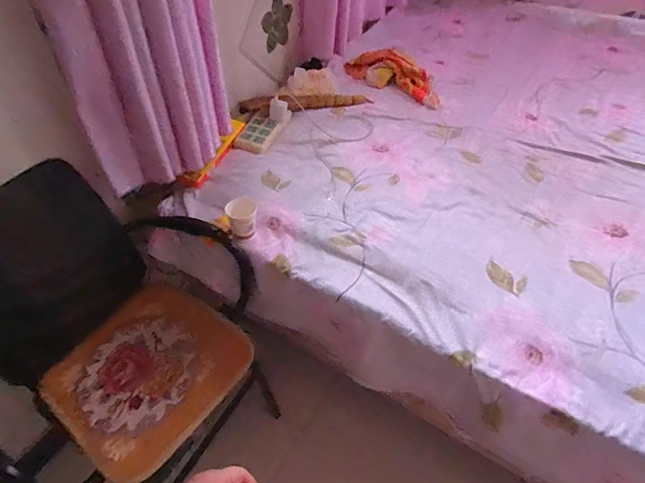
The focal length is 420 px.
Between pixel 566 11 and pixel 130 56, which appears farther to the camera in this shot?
pixel 566 11

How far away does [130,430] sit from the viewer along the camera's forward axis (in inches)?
34.81

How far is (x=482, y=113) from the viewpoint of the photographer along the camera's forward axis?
1.40m

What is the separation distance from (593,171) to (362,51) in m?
0.91

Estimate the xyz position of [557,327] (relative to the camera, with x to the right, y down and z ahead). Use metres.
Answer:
(0.449, 0.165, 0.847)

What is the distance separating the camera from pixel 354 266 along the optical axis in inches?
36.78

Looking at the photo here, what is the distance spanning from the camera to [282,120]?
4.168 ft

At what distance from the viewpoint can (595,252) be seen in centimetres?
99.0

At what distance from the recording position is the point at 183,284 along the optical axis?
120.7 cm

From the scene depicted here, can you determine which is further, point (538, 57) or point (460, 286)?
point (538, 57)

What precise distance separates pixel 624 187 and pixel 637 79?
2.057ft

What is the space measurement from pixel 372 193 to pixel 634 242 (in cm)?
59.3

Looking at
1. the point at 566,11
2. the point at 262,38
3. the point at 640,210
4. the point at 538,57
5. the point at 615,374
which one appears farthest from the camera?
the point at 566,11

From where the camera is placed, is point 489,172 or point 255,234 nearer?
point 255,234

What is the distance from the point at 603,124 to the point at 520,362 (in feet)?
3.10

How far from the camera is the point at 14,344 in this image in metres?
0.96

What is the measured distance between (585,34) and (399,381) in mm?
1668

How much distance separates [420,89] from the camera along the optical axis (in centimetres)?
145.4

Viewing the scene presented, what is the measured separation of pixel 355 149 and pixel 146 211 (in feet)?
2.02

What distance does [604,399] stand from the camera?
30.06 inches

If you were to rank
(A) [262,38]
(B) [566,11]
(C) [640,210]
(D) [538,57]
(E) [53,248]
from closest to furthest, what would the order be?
1. (E) [53,248]
2. (C) [640,210]
3. (A) [262,38]
4. (D) [538,57]
5. (B) [566,11]

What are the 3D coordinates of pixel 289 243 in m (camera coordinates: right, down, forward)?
(-0.080, 0.004, 0.988)

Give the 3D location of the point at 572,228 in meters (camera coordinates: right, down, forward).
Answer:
(0.586, -0.031, 1.046)
